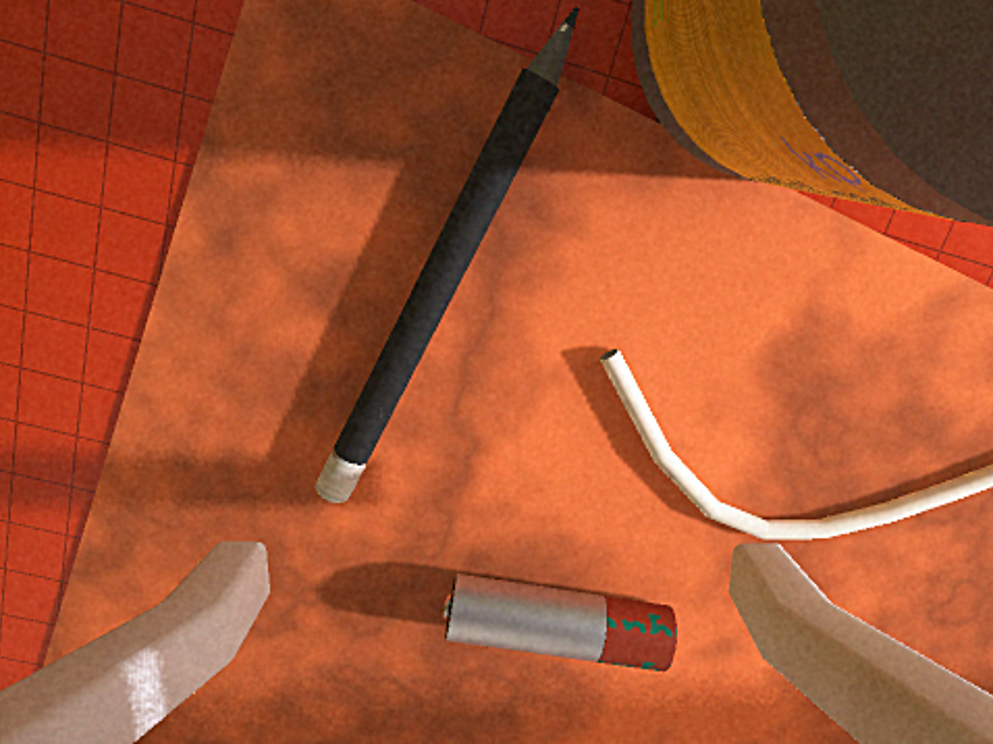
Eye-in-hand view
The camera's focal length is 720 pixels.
**Relative to the gripper, how far over to the left or right is the battery seen at (x=559, y=622)?**
0.5 in right.

**distance from fingertips to the pen seen at (x=447, y=262)?
(A) 2.2 in (B) 4.7 in**
(A)

**Follow the gripper's pointing line: does it get within 2 in of point (x=75, y=481)?
(A) No (B) Yes**
(A)

**In the direction the gripper is pointing, how far off is the battery seen at (x=559, y=622)?
(A) 0.4 in (B) 0.9 in (C) 1.9 in**
(B)

